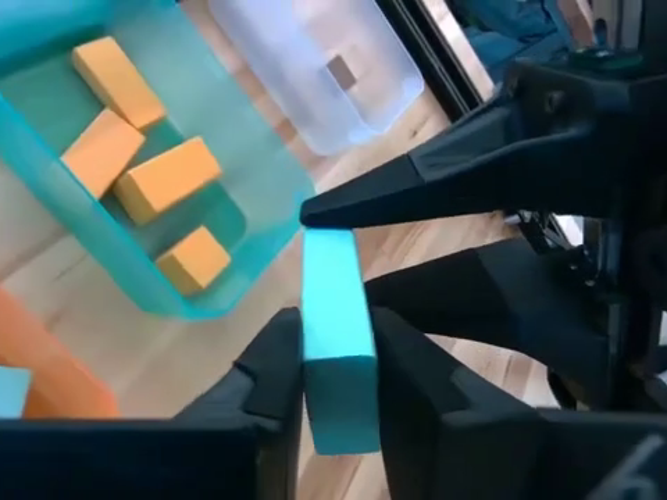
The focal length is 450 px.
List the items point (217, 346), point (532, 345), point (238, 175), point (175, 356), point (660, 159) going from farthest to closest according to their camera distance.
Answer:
point (238, 175) > point (217, 346) > point (175, 356) > point (532, 345) > point (660, 159)

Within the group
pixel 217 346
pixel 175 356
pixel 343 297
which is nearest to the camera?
pixel 343 297

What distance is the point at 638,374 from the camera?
14.8 centimetres

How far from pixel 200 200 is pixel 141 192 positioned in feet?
0.204

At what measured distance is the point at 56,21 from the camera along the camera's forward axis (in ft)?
0.799

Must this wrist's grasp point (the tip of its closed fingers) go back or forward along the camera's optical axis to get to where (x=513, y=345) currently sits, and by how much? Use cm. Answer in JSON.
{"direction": "forward", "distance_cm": 4.1}

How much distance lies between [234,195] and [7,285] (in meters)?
0.160

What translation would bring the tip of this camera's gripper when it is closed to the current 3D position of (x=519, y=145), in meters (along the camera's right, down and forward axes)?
(0.049, -0.048, 0.015)

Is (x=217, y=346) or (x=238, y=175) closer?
(x=217, y=346)

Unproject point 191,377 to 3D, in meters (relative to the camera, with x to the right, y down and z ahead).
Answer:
(-0.090, 0.080, 0.277)

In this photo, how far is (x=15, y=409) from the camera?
0.186 m

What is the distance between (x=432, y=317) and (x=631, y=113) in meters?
0.080

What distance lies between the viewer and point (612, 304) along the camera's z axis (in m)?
0.137

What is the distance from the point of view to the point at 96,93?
27.6 cm

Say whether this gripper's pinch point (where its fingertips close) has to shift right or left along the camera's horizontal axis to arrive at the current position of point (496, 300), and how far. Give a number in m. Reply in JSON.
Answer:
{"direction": "right", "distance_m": 0.052}

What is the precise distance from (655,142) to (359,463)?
0.303 metres

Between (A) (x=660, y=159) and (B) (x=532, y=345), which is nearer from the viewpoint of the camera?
(A) (x=660, y=159)

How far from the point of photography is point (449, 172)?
0.128 meters

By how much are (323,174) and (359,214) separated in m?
0.286

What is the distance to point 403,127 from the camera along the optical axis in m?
0.520

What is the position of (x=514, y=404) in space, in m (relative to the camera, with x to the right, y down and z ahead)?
(0.026, 0.023, 0.067)

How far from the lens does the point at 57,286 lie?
238 millimetres

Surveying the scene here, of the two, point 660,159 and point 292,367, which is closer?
point 292,367

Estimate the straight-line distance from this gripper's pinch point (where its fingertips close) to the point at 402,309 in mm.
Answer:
56

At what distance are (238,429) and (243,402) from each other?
2.8 cm

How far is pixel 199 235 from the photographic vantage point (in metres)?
0.274

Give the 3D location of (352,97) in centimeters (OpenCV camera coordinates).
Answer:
(1.8, -15.4, 46.0)
